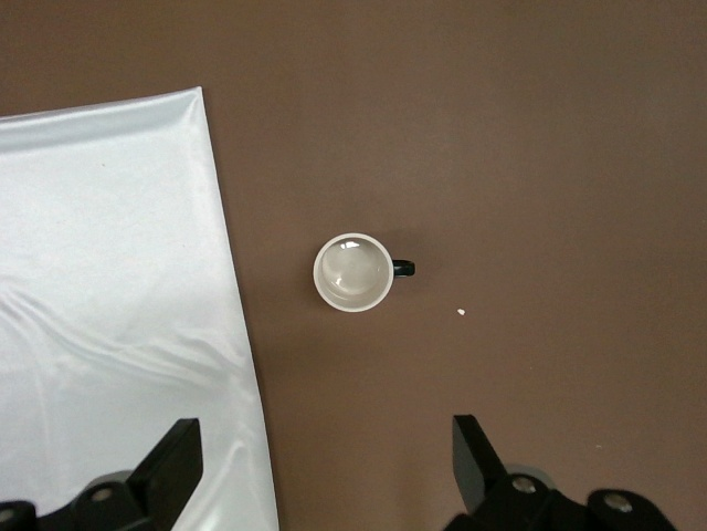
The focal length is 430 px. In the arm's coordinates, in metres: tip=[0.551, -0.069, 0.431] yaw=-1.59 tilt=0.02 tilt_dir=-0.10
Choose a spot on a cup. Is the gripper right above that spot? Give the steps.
Cup: pixel (355, 268)
Where the gripper would land: (345, 279)
Error right in the image: about 0.014 m
Error up in the image: about 0.014 m
Image right, in the arm's axes = (cos(yaw), sin(yaw)) = (cos(-1.59), sin(-1.59)) = (-0.019, -1.000)
Image up, in the arm's axes = (-sin(yaw), cos(yaw)) = (1.000, -0.019)
Move = error right * image right + error up * image up = 0.014 * (-0.019, -1.000) + 0.014 * (1.000, -0.019) = (0.014, -0.014) m
Target = tip + move = (0.551, -0.069) + (0.014, -0.014) = (0.565, -0.083) m
Distance to move = sqrt(0.014^2 + (-0.014)^2) = 0.01980 m
Lined up (within 0.02 m)? 0.01980 < 0.02, so yes
